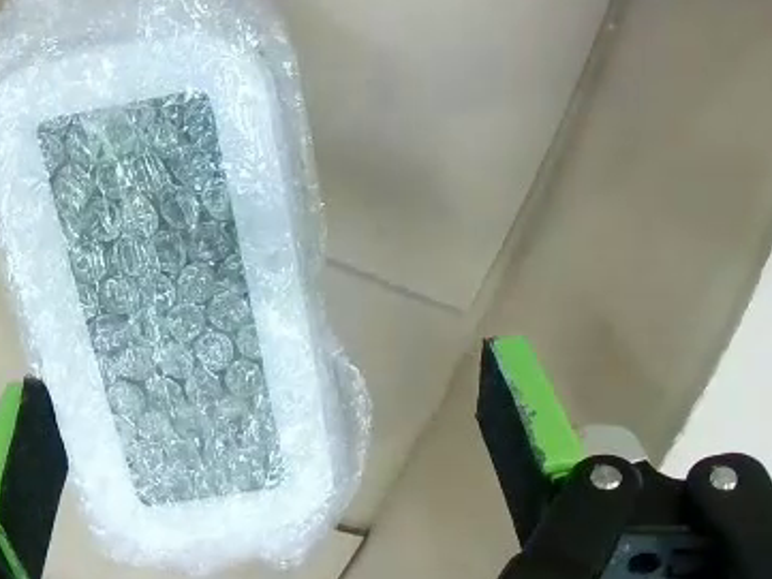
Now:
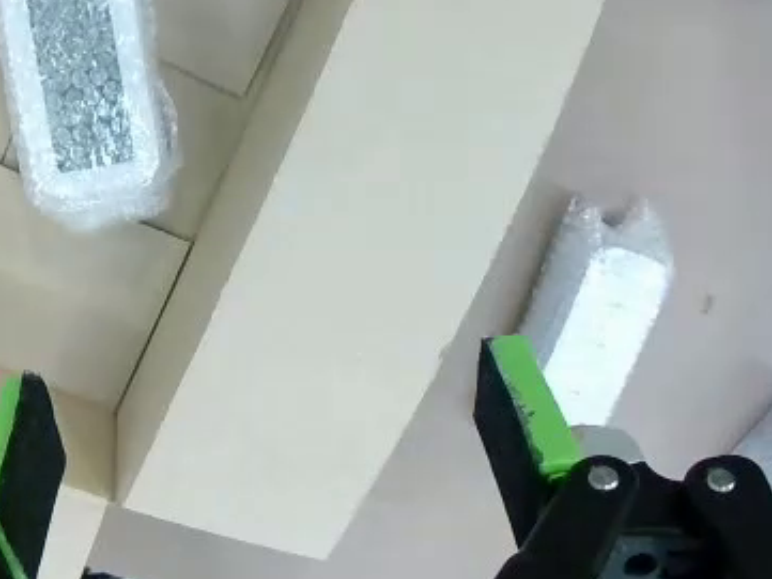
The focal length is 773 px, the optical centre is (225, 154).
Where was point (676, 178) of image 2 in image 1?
out of view
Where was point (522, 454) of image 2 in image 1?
on the gripper
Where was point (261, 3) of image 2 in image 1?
[505, 147]
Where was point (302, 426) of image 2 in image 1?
out of view
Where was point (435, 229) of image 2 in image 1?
out of view
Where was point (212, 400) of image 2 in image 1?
out of view
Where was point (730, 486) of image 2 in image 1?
on the gripper
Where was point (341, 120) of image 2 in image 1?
hidden
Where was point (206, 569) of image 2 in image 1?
out of view
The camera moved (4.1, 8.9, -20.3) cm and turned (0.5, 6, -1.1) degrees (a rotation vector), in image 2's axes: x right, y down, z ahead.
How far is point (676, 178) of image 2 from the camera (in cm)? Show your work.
In image 1: out of view, so can't triangulate
Estimated depth ≈ 49.7 cm
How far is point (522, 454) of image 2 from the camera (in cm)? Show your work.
In image 1: it moves with the camera, so can't triangulate
Estimated depth ≈ 10.7 cm
